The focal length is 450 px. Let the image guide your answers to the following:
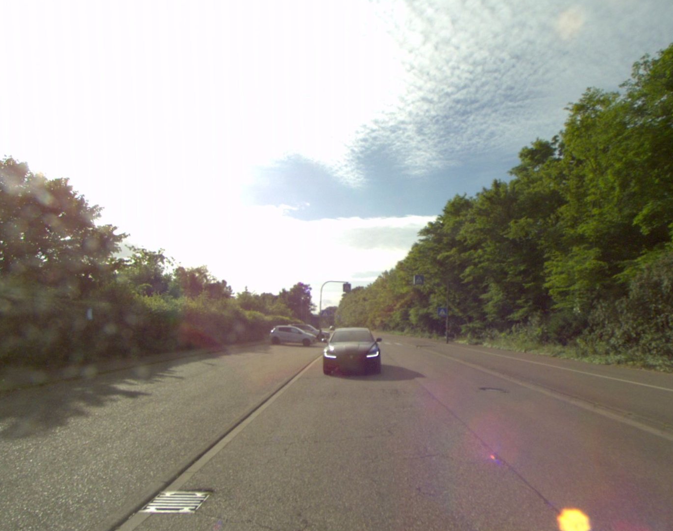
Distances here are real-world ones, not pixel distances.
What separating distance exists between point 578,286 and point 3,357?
2241 centimetres

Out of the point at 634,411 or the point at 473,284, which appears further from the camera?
the point at 473,284

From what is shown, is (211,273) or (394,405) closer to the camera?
(394,405)

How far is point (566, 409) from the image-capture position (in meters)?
9.53

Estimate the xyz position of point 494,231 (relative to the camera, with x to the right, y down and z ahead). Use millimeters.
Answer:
(10632, -2116, 30052)

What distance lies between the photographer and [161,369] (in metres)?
15.1

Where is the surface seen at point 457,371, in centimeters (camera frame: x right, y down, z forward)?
(502, 443, 1788)

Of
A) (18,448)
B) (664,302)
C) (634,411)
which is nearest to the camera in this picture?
(18,448)

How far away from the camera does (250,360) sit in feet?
63.8

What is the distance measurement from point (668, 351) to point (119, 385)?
1733 centimetres

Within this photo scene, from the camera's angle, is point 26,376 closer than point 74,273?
Yes

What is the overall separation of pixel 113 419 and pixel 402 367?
12988mm

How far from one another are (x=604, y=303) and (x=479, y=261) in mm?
18753

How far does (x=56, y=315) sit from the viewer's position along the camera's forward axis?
1356 cm

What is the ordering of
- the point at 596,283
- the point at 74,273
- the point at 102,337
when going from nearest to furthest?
the point at 102,337, the point at 596,283, the point at 74,273

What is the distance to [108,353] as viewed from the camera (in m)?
16.2

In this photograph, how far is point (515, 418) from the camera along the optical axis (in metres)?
8.57

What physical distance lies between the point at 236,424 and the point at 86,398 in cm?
422

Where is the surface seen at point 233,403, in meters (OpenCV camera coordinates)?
(-2.24, 3.04, 9.53)

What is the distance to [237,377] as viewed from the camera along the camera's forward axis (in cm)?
1374

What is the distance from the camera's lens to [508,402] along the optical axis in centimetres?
1065

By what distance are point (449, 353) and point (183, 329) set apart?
644 inches

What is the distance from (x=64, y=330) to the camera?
13.6 meters
